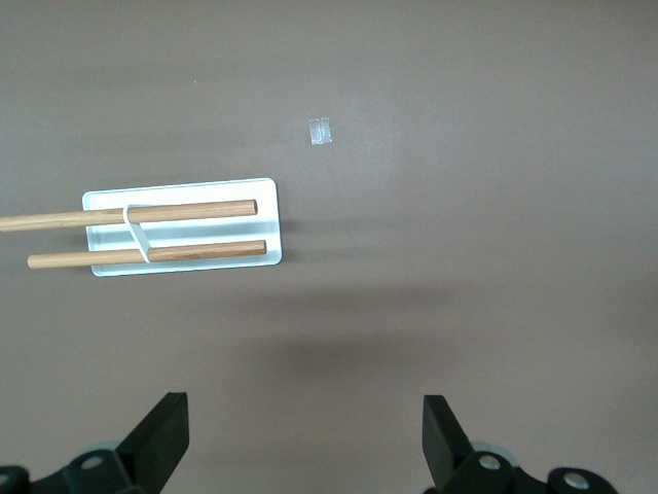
To line the gripper up with the smooth white tray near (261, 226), it should move 0.08 m left and 0.06 m up.
The along-axis distance from the fingertips to the smooth white tray works out to 0.33 m.
